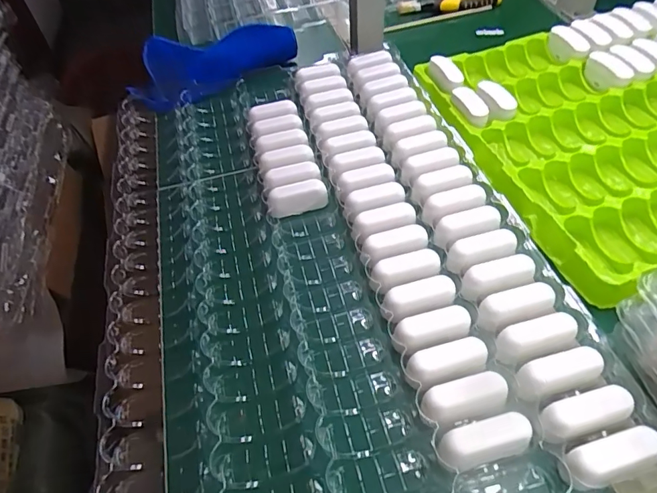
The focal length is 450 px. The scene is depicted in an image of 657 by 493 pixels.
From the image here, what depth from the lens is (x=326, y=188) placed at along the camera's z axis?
0.483 metres

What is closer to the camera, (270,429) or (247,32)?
(270,429)

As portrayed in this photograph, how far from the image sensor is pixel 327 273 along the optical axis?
0.435 meters

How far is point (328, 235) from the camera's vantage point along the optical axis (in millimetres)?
463

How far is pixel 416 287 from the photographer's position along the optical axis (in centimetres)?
39.0

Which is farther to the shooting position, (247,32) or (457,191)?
(247,32)

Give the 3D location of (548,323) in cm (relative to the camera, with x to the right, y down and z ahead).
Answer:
(17.4, 6.0, 36.1)

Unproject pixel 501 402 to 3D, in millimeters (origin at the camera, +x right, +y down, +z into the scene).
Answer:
(123, 111, 327)

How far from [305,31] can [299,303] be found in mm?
542

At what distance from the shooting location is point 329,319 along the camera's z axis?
1.320 ft

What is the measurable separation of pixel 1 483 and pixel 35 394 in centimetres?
19.9

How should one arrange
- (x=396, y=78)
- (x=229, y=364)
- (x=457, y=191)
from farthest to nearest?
(x=396, y=78)
(x=457, y=191)
(x=229, y=364)

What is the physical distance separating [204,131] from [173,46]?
20.4 cm

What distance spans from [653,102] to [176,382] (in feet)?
2.040

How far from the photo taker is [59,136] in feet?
3.484

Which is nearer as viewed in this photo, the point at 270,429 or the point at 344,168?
the point at 270,429

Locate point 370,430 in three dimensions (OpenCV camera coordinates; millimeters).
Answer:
(31, 138, 340)

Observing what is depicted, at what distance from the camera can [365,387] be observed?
1.191ft

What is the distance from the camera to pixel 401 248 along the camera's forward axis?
41.8 cm

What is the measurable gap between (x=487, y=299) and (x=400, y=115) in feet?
0.858

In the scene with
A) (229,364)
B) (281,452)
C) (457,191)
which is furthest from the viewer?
(457,191)

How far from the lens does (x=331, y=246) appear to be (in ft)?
1.499

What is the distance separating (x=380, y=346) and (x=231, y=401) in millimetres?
130
